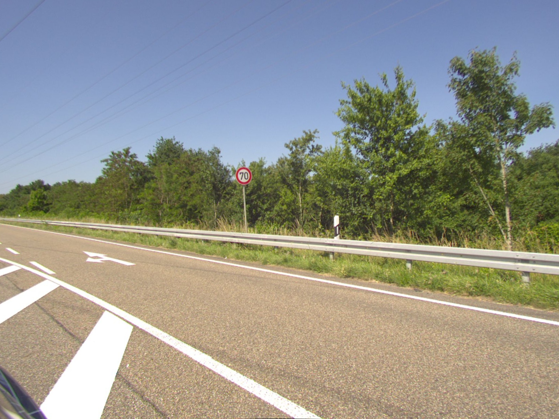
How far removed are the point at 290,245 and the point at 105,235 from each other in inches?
564

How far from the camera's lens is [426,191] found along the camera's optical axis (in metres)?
12.8

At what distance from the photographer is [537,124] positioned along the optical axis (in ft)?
34.4

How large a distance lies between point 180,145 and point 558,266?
159 feet

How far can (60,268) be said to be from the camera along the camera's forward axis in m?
9.50

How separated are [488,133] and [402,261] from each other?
19.6 ft

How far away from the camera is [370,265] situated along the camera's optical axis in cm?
747

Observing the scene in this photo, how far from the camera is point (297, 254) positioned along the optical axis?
1005cm

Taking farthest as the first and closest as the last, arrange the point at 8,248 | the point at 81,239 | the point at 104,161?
the point at 104,161, the point at 81,239, the point at 8,248

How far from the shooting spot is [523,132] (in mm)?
11139

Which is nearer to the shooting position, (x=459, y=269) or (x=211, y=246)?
(x=459, y=269)

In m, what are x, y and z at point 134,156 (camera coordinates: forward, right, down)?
(41.35, -17.11, -6.13)

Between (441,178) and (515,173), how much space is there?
239 cm

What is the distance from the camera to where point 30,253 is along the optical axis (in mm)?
13297

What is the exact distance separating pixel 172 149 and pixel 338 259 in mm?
39167

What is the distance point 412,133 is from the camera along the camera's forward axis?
12793mm

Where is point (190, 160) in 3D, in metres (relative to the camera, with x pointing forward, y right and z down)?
(41.36, -10.56, -5.63)

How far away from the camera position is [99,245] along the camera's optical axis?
15.9m

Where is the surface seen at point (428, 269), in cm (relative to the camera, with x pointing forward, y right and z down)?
(692, 296, 116)

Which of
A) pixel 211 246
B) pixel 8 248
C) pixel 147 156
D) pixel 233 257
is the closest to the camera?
pixel 233 257

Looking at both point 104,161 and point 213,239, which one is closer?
point 213,239

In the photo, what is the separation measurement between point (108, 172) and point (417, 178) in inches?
1830

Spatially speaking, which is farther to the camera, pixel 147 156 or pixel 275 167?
pixel 147 156
